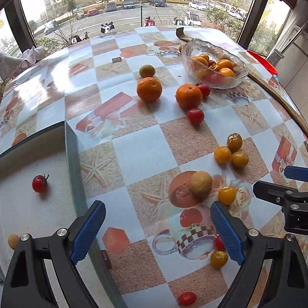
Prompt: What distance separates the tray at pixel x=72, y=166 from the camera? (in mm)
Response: 146 millimeters

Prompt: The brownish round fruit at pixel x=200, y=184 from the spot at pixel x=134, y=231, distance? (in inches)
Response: 3.5 inches

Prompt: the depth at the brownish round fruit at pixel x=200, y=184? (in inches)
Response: 5.6 inches

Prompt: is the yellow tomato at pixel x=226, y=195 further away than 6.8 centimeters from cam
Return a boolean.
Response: true

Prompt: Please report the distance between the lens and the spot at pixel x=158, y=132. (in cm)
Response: 19.0 centimeters

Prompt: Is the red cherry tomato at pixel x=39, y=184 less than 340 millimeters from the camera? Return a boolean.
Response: true

